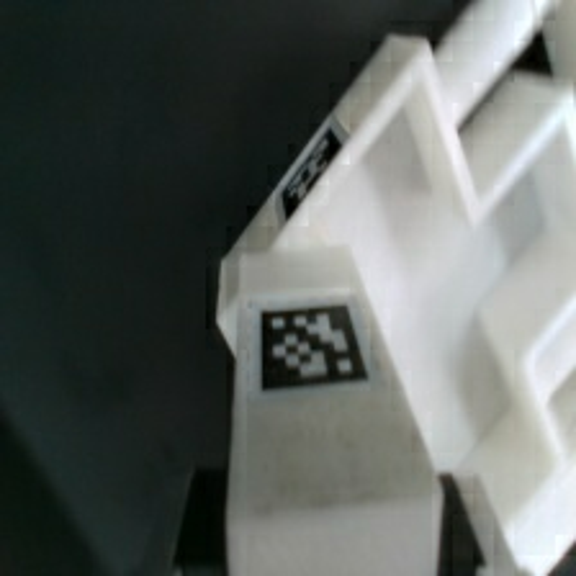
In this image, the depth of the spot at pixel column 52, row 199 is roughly 0.13 m.
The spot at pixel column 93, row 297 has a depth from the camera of 0.14 m.
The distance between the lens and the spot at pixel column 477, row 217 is 0.12 m.
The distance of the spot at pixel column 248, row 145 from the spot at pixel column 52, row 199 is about 0.06 m.
